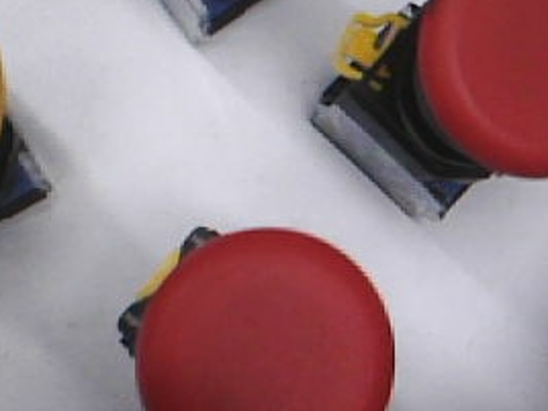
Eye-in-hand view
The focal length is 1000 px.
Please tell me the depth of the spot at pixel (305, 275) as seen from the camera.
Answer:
149 millimetres from the camera.
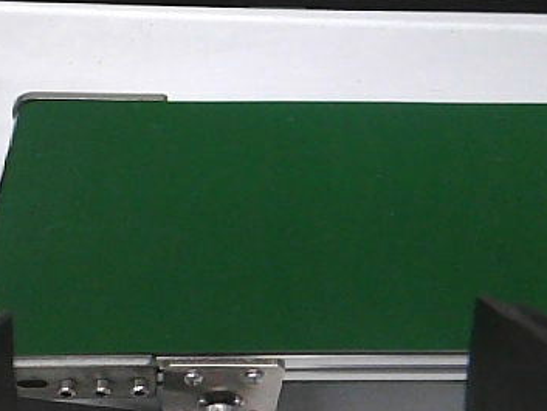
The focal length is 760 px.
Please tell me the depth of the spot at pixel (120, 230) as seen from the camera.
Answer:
344 millimetres from the camera.
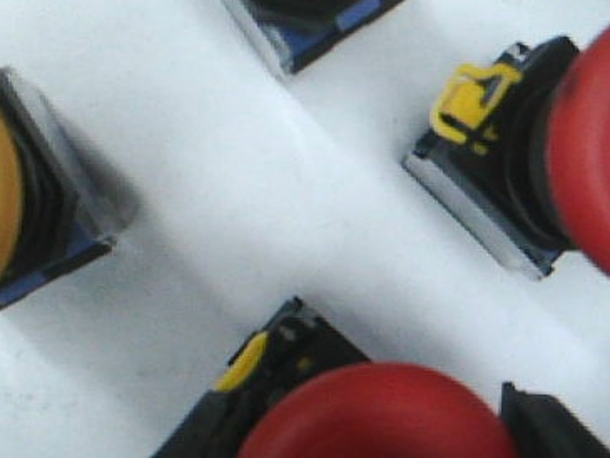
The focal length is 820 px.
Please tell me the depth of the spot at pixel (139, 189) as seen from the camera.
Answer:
169 millimetres from the camera.
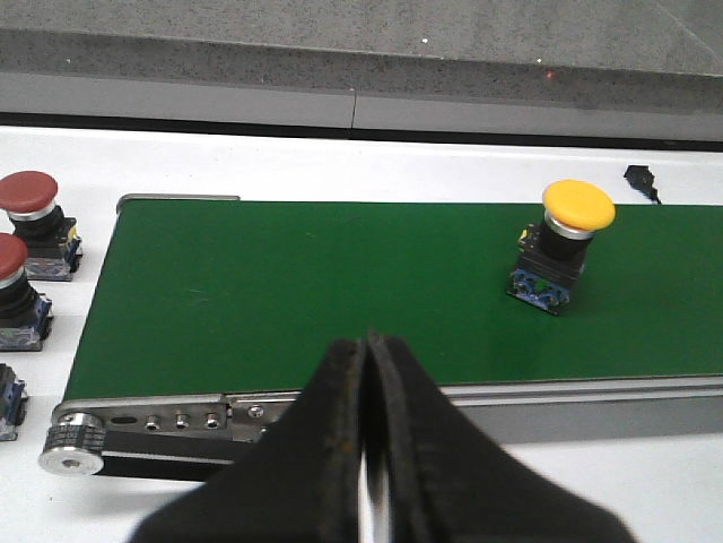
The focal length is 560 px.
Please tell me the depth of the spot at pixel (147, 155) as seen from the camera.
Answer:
517 millimetres from the camera.
